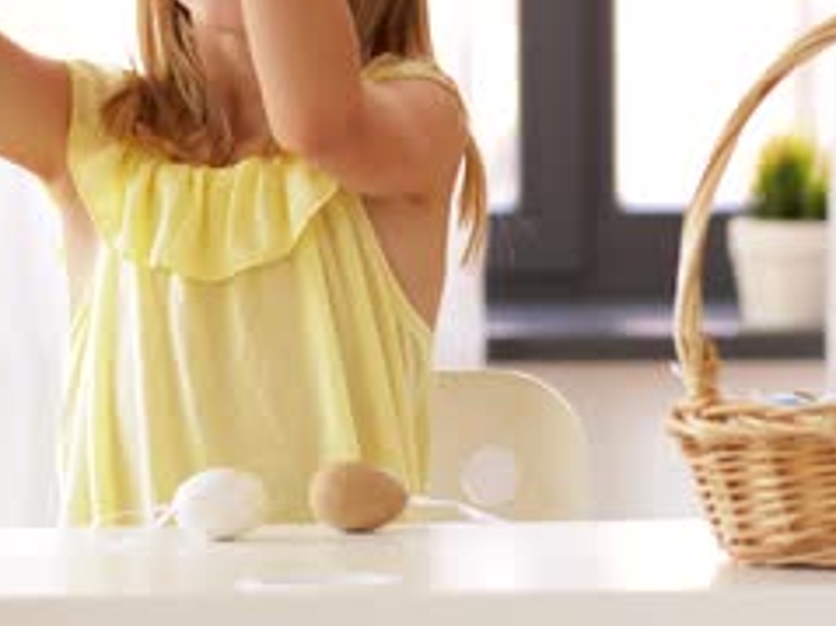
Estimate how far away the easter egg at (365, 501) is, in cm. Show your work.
Endpoints: (309, 497), (409, 497)
Actual span ≈ 6.3 cm
Span in the image = 409 - 309 = 100 px
Focal length ≈ 4560 px
Depth = focal length * actual span / span in the image = 4560 * 6.3 / 100 = 287.3 cm
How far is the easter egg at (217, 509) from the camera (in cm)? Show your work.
Endpoints: (168, 505), (268, 505)
Actual span ≈ 6.2 cm
Span in the image = 268 - 168 = 100 px
Depth = focal length * actual span / span in the image = 4560 * 6.2 / 100 = 282.7 cm
